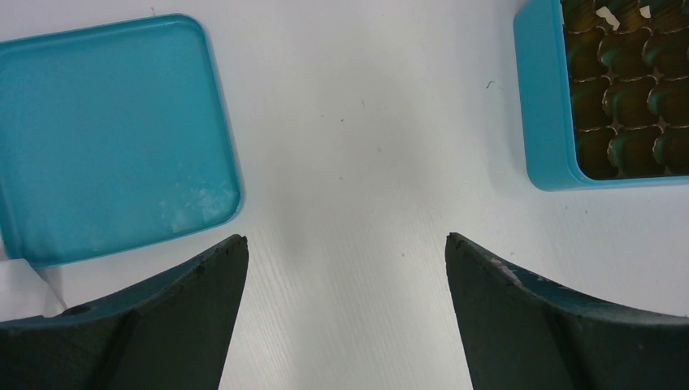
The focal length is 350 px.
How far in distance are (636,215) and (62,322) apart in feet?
1.396

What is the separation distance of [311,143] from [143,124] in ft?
0.473

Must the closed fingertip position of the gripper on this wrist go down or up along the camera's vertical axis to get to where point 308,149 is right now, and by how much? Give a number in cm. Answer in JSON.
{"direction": "up", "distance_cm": 6.0}

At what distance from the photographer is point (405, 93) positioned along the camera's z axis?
0.321 m

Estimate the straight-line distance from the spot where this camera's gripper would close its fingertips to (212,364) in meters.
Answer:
0.067

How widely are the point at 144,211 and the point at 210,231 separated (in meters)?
0.057

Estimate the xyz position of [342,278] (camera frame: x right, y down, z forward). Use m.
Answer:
(-0.007, 0.071, 0.306)

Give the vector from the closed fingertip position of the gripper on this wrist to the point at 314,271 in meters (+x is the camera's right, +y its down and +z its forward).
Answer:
(-0.029, 0.047, 0.155)

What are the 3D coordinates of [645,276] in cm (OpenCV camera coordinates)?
(28.1, 7.7, 33.1)

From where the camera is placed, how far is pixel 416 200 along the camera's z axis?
0.315 meters

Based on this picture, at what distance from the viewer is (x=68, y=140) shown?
29.2cm

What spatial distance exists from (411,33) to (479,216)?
7.12 inches

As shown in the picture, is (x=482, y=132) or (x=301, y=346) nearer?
(x=301, y=346)

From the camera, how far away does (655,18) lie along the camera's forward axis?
11.78 inches

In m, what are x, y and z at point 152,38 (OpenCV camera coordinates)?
(-0.173, -0.138, 0.304)

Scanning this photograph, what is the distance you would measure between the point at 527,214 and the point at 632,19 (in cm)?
18.9

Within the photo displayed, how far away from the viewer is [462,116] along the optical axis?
1.065 feet

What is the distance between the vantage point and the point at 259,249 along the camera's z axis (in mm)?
302

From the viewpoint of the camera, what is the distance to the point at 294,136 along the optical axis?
12.21 inches

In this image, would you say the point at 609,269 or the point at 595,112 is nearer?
the point at 595,112

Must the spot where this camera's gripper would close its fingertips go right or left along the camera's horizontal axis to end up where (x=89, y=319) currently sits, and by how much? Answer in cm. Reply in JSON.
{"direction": "left", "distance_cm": 4.6}

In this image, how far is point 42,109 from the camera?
0.292 m

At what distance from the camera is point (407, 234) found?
0.313 meters

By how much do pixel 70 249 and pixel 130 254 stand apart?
0.047 metres
